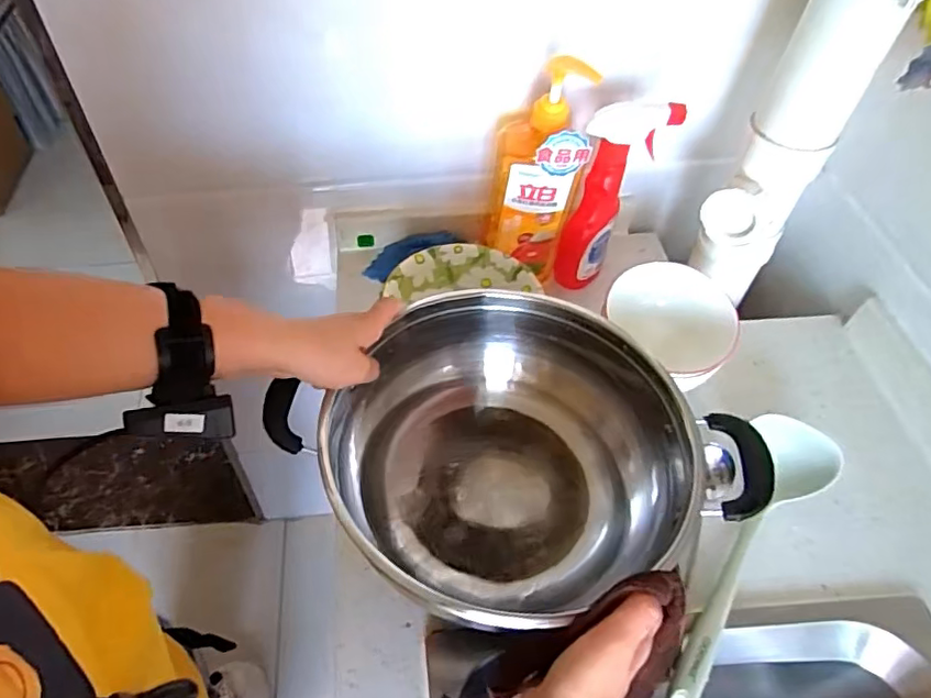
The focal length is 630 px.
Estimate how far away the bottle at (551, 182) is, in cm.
68.9
